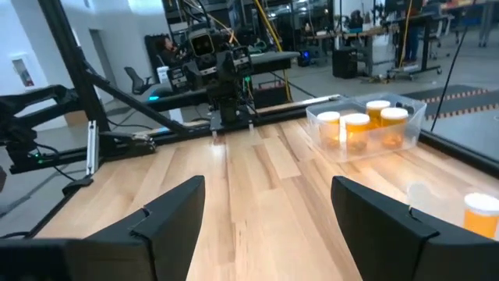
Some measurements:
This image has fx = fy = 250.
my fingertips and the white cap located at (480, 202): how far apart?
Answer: Looks like 10.1 inches.
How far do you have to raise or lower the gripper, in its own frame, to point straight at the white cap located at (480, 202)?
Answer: Move 3.4 inches down.
